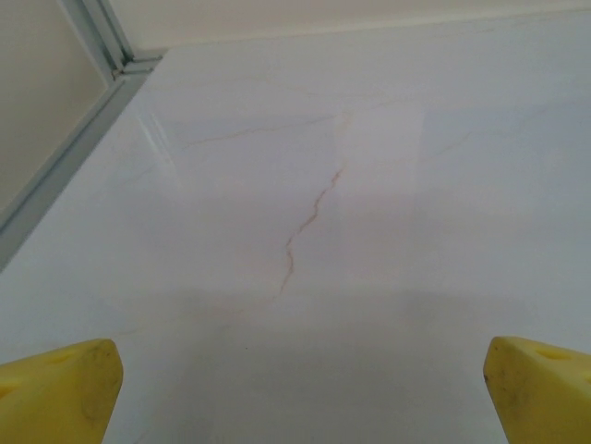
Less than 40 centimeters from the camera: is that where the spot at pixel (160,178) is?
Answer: yes
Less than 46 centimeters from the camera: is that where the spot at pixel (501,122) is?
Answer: yes
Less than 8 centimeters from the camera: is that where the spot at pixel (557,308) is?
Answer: no
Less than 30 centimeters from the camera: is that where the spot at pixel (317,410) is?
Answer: yes
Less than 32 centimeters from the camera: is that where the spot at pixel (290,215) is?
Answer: yes
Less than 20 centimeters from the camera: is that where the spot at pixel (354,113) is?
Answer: no
